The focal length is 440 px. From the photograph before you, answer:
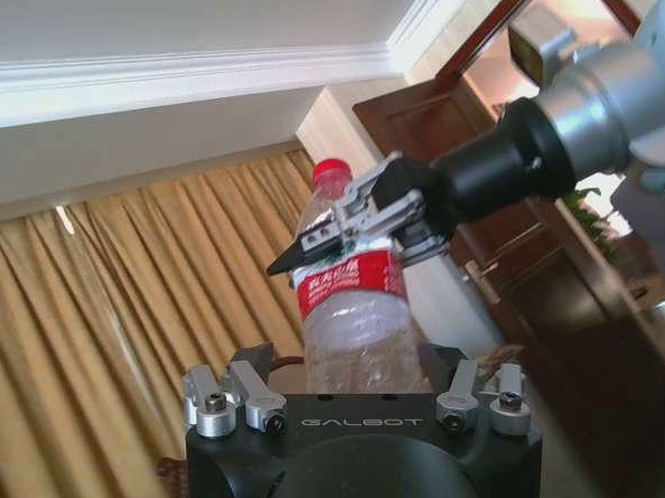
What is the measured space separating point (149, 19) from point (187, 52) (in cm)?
28.5

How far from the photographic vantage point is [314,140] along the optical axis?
107.21 inches

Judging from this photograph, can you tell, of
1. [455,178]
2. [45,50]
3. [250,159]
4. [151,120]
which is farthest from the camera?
[250,159]

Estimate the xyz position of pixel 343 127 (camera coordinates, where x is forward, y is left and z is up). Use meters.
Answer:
(2.480, -0.059, 0.683)

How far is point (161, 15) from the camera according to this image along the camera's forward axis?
1750mm

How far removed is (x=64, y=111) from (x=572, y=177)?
1882 mm

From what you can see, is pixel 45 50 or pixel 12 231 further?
pixel 12 231

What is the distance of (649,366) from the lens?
1985 millimetres

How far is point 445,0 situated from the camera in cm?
261.9

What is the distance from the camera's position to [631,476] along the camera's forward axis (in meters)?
1.844

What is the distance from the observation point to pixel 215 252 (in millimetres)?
2649

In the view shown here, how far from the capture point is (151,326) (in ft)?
7.431

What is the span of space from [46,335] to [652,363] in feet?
9.100

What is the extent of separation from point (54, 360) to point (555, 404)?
7.648 feet

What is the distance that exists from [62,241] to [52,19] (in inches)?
43.74

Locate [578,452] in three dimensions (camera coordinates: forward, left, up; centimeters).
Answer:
(200.5, -112.3, -93.2)

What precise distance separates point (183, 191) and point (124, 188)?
34.1 centimetres

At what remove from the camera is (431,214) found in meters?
0.361

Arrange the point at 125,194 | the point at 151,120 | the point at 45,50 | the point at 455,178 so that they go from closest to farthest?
the point at 455,178 < the point at 45,50 < the point at 151,120 < the point at 125,194

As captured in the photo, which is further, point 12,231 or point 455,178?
point 12,231

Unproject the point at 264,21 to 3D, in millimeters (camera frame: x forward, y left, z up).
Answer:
(2101, 323, 1084)

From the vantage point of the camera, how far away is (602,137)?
25.5 cm
